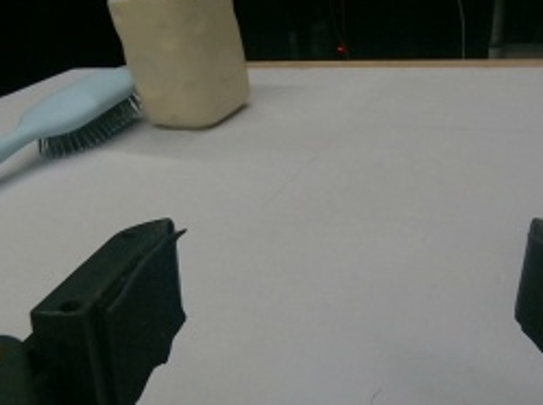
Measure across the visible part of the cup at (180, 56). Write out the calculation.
Actual span ≈ 9.5 cm
Edges: (130, 67), (241, 43)
Span in the image = √((241 − 130)² + (67 − 43)²) = 114 px
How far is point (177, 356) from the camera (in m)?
0.193
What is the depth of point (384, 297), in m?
0.205
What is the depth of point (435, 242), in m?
0.233
